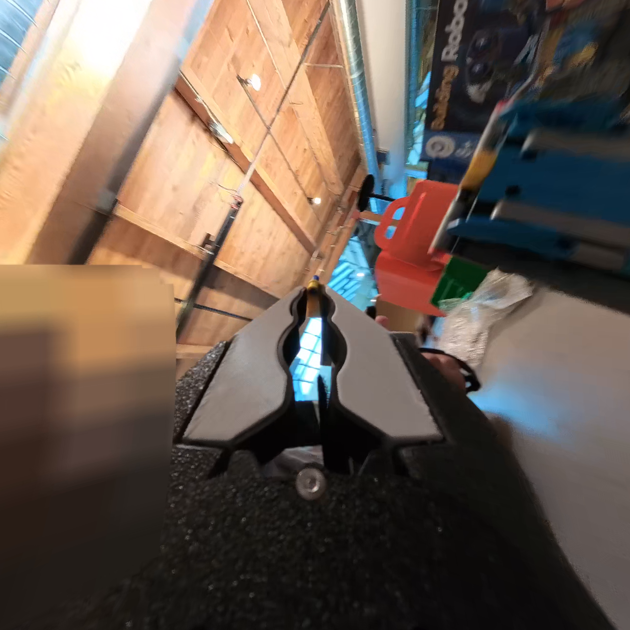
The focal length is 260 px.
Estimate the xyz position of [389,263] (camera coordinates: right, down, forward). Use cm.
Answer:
(21.0, -14.4, 74.8)

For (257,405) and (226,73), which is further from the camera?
(226,73)

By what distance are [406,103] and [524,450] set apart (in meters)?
5.63

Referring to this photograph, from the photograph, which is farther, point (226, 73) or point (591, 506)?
point (226, 73)

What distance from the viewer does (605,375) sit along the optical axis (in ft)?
0.51

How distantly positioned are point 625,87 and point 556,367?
339 millimetres

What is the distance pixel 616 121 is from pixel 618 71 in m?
0.33

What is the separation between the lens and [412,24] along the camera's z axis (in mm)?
3497

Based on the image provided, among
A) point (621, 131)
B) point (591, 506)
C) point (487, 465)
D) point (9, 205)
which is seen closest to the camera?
point (487, 465)

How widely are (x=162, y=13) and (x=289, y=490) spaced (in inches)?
100.01

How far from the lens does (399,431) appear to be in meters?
0.07

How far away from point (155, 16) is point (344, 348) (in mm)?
2500

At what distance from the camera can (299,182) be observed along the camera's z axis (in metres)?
4.48

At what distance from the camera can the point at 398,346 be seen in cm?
9.1

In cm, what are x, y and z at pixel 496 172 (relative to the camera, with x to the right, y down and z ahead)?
(7.8, -6.1, 11.3)

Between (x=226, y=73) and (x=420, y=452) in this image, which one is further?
(x=226, y=73)

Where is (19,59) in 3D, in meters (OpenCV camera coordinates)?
(-1.417, -1.227, 1.268)

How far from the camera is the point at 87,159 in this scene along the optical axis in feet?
5.06

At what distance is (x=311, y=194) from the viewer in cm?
489.4

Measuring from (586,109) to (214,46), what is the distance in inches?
140.58

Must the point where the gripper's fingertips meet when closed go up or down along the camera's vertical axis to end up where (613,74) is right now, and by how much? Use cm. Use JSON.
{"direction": "up", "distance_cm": 24.3}

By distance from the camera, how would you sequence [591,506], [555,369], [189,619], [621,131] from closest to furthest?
1. [189,619]
2. [621,131]
3. [591,506]
4. [555,369]

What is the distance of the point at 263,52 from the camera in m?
2.95

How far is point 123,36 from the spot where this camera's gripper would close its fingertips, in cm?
236.0

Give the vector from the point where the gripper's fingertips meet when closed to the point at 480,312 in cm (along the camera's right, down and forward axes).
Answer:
(24.5, 1.2, 23.7)

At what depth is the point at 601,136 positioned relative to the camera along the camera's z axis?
0.10 meters

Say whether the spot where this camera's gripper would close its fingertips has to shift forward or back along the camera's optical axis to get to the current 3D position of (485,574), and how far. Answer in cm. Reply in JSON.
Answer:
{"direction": "back", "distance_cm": 11.2}
